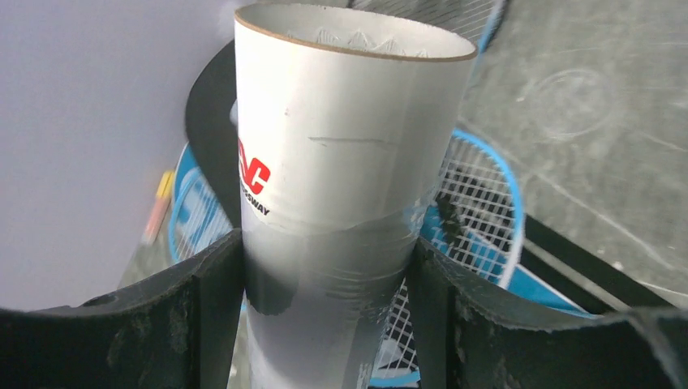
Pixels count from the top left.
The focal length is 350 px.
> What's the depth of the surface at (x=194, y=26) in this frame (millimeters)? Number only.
521
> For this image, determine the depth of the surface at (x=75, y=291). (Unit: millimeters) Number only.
505
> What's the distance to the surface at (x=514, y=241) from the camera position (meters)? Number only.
0.274
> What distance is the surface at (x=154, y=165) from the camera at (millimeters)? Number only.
538
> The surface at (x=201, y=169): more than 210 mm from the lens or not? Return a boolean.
true
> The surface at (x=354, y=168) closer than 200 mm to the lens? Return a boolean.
true
